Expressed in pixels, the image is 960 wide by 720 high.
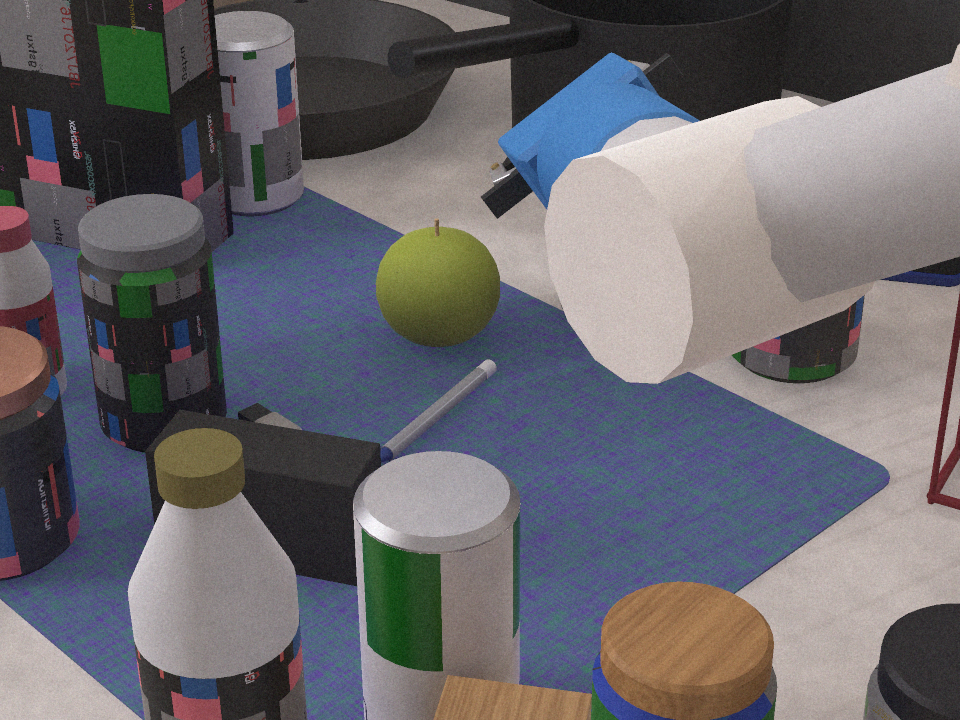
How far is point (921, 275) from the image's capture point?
108.8 cm

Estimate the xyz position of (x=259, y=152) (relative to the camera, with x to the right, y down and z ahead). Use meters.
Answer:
(-0.144, -0.135, 1.148)

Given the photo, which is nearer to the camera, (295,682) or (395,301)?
(295,682)

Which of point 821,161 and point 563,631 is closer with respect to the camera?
point 821,161

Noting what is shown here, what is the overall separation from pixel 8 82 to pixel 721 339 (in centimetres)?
60.1

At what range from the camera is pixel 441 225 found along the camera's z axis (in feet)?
3.822

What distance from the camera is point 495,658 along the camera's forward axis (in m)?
0.707

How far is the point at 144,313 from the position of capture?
0.885m

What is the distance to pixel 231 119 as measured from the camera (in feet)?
3.726

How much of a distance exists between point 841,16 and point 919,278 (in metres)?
0.295

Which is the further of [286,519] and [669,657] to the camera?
[286,519]

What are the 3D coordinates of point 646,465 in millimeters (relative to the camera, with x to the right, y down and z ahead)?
(87, 55, 923)

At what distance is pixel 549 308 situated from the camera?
3.499ft

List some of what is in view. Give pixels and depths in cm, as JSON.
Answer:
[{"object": "bottle", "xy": [214, 595], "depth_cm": 60.6}]

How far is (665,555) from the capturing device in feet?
2.813

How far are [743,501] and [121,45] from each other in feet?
1.496

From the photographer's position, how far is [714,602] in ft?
1.960

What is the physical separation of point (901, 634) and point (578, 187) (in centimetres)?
20.7
